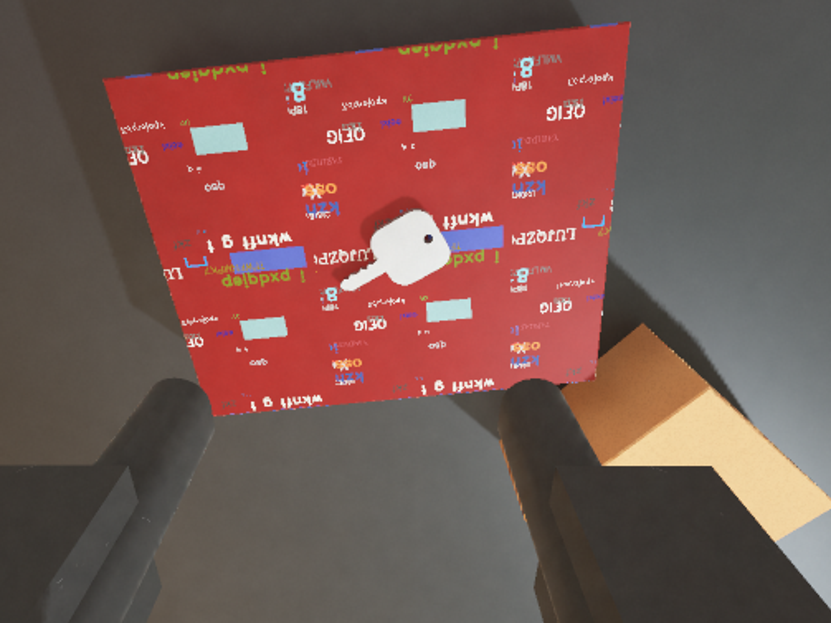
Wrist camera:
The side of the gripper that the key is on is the right.
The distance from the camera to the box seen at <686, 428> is 21.3 cm.
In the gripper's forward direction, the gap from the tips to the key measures 9.8 cm.
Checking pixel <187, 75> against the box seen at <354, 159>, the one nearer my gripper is the box seen at <354, 159>.
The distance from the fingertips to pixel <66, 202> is 20.1 cm.
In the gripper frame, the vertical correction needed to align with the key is 0.1 cm up.
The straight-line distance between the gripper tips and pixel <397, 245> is 9.8 cm.
